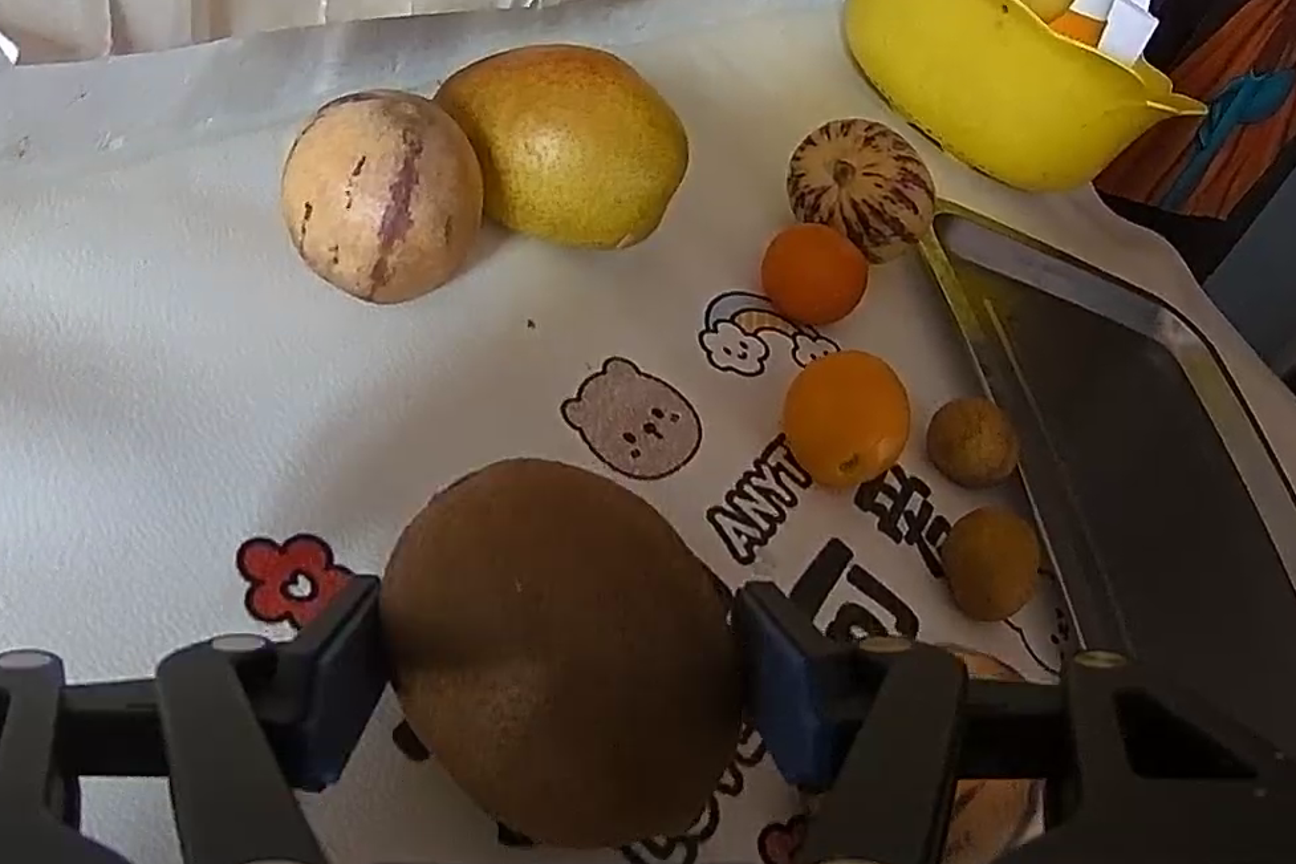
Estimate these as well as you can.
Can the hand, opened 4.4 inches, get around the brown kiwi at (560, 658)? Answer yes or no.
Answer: yes
